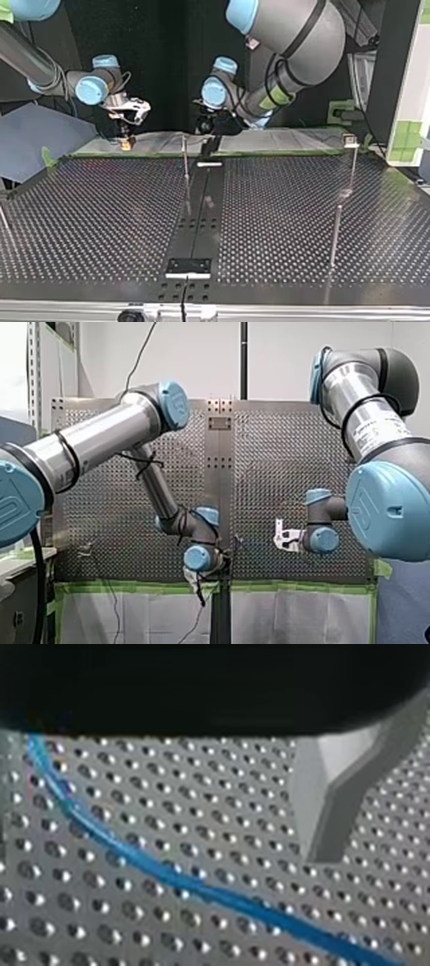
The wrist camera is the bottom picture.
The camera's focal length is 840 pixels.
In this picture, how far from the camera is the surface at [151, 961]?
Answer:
Its depth is about 31.8 cm.
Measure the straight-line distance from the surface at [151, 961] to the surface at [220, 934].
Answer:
The distance is about 4.3 cm.
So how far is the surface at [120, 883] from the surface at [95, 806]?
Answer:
They're about 4.5 cm apart.
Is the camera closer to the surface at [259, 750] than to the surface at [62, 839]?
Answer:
nope
